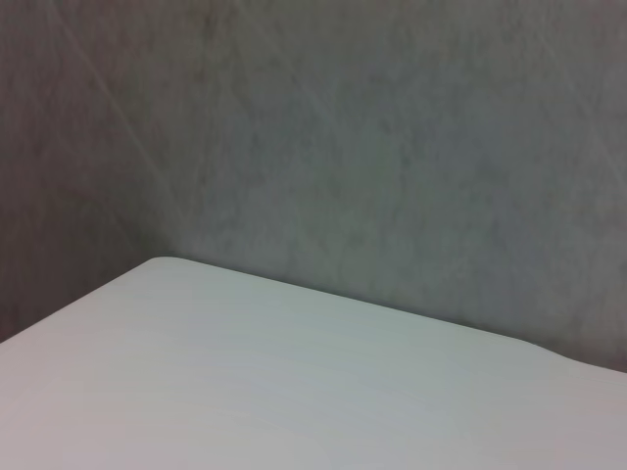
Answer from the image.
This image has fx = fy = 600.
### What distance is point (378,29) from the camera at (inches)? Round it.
About 21 in

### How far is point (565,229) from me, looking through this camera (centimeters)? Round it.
About 56 cm

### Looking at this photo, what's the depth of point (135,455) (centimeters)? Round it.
About 32 cm

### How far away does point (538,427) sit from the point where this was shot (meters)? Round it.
About 0.43 m

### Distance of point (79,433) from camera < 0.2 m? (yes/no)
No

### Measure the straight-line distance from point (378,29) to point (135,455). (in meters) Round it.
About 0.41 m

